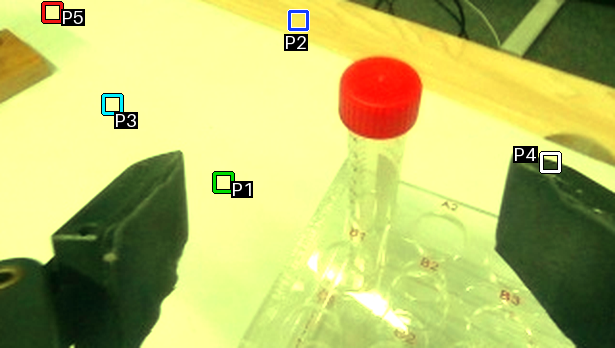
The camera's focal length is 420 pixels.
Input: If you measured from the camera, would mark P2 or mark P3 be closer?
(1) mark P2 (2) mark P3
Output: (2)
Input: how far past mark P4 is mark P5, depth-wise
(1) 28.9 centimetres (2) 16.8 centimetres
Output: (1)
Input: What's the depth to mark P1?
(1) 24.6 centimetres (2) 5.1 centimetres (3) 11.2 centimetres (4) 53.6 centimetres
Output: (1)
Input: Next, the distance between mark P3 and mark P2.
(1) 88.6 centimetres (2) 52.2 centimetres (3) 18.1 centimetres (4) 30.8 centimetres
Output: (3)
